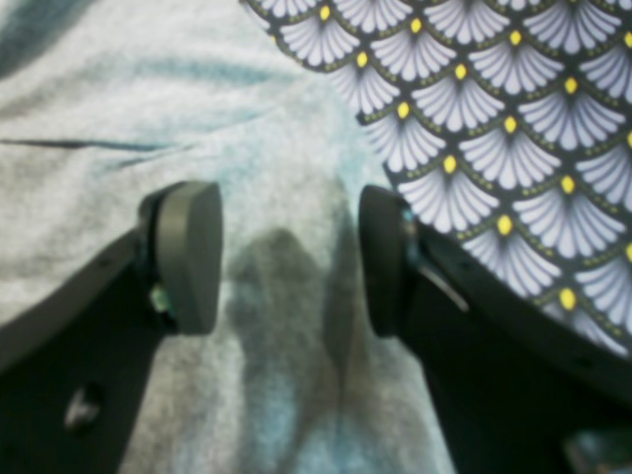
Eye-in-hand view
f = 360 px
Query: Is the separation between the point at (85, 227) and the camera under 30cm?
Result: yep
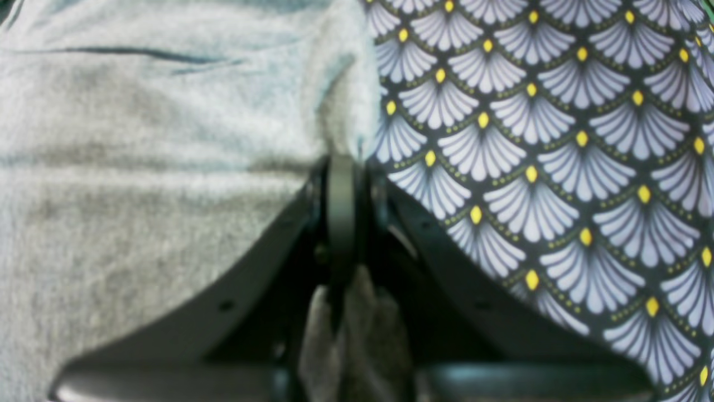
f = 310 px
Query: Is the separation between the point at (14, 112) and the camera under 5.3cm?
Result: nope
